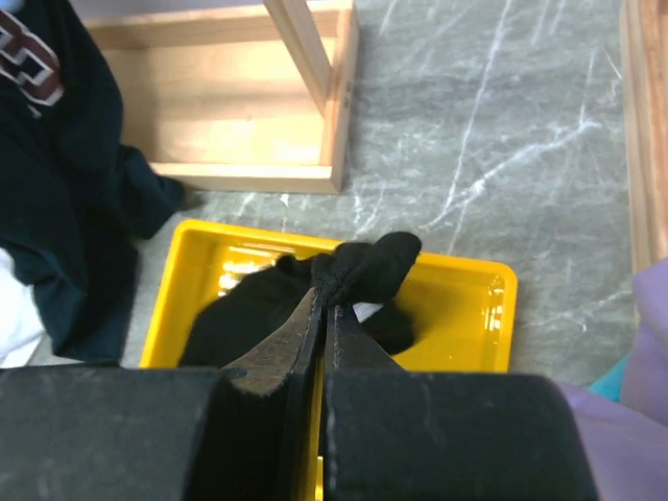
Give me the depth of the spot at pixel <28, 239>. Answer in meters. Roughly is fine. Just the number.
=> 0.41
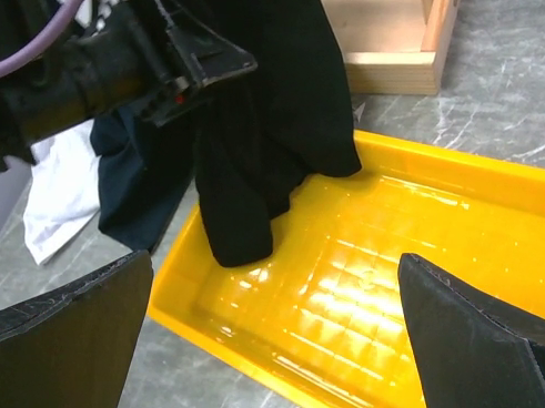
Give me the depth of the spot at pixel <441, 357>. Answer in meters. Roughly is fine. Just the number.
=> 0.11
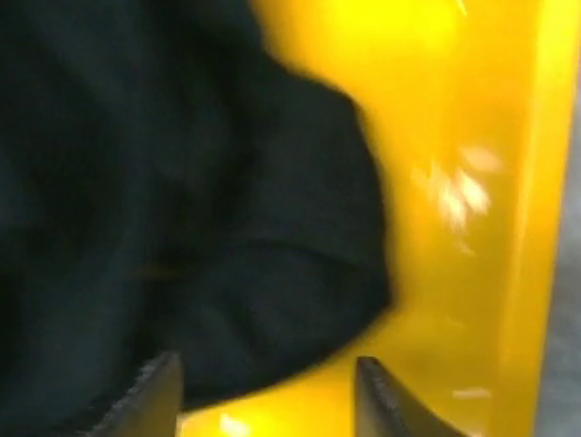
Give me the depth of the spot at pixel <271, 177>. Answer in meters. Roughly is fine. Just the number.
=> 0.19
